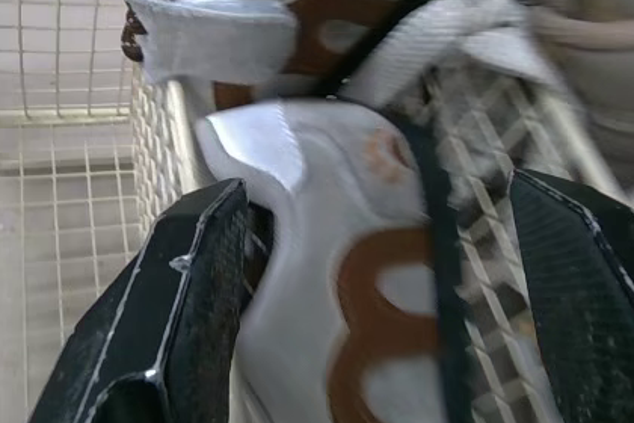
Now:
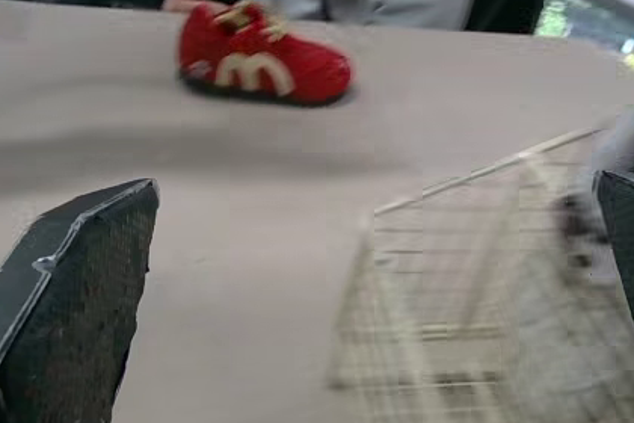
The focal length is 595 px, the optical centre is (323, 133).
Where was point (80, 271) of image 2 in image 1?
on the gripper
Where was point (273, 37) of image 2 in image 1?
out of view
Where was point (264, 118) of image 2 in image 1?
out of view
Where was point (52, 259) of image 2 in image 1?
on the gripper
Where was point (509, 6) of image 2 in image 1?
out of view
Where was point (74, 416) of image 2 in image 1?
on the gripper
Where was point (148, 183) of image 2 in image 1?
on the gripper
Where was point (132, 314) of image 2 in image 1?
on the gripper
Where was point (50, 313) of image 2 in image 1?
on the gripper
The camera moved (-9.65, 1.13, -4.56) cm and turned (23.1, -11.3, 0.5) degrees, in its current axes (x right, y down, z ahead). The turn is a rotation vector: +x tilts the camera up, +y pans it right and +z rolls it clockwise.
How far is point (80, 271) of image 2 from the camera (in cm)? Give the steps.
Same point in image 1: it moves with the camera, so can't triangulate
Estimated depth: about 7.2 cm
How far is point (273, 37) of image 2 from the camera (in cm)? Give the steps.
Same point in image 1: out of view, so can't triangulate
Estimated depth: about 50.5 cm
